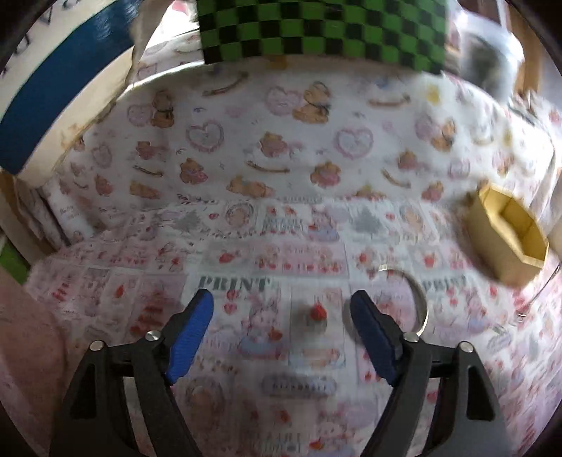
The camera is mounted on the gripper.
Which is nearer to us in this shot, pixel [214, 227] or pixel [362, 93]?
Pixel [362, 93].
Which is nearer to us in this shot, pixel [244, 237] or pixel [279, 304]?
Pixel [279, 304].
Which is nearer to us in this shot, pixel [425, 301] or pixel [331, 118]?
Pixel [425, 301].
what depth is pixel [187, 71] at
123 mm.
